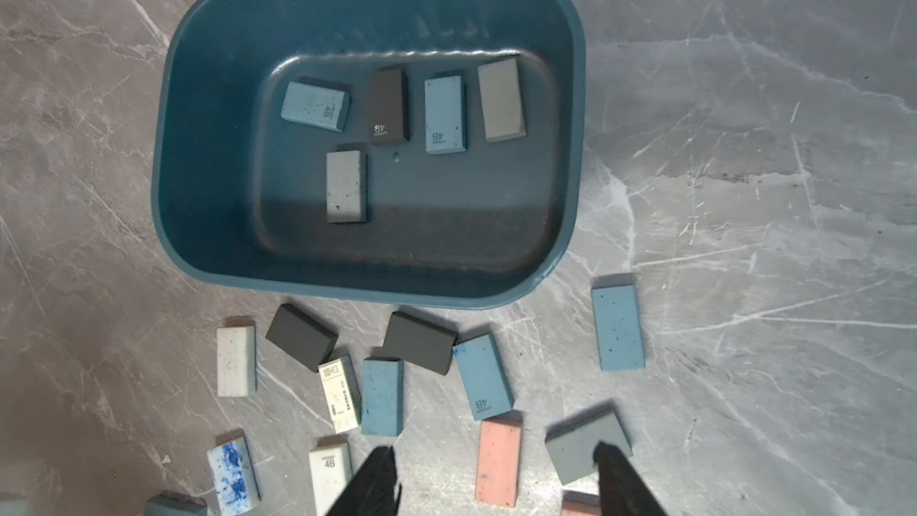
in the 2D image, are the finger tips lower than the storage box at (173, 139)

yes

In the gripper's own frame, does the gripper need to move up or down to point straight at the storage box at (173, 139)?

up

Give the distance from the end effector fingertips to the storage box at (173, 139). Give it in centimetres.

26.7 cm

